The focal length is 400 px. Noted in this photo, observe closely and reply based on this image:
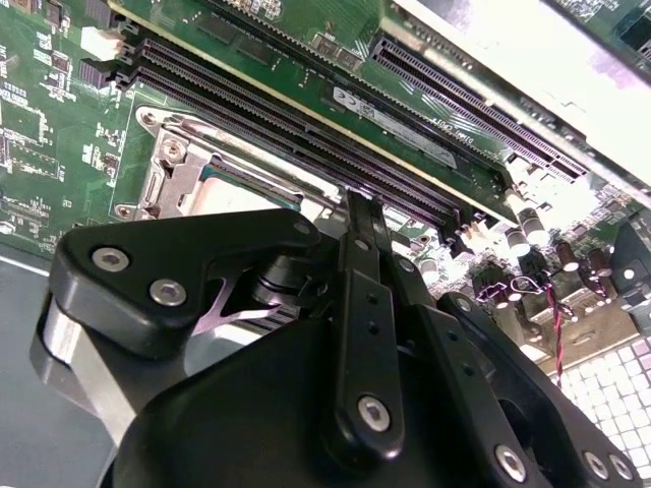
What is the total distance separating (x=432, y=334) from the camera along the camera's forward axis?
0.293 ft

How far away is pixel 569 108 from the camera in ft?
0.217

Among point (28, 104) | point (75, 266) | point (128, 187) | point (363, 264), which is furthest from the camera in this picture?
point (128, 187)

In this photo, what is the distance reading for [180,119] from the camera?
149 millimetres

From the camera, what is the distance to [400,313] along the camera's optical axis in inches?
4.13

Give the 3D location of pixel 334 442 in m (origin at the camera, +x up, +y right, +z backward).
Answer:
(-0.030, 0.001, -0.060)

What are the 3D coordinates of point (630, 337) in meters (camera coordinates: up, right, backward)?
(-0.040, 0.128, -0.167)

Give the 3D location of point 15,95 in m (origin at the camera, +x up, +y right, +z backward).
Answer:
(0.055, -0.116, -0.150)

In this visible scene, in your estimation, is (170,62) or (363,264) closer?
(363,264)

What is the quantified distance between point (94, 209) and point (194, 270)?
138 millimetres

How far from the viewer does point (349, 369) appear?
2.70 inches

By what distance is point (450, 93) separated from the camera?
0.418ft

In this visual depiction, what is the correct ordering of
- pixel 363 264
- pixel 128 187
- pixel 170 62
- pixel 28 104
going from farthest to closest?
pixel 128 187
pixel 28 104
pixel 170 62
pixel 363 264

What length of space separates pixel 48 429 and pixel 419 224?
33.8 cm

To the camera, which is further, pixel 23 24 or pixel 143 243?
pixel 23 24

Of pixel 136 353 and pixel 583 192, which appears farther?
pixel 583 192

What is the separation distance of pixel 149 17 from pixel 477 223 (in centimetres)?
13.2

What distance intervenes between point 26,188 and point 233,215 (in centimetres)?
13.9

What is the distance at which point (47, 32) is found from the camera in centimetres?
13.2

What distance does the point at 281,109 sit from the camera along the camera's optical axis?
140 millimetres

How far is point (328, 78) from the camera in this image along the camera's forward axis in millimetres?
127

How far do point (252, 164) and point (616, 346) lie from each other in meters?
0.173

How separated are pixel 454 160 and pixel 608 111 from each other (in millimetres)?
71
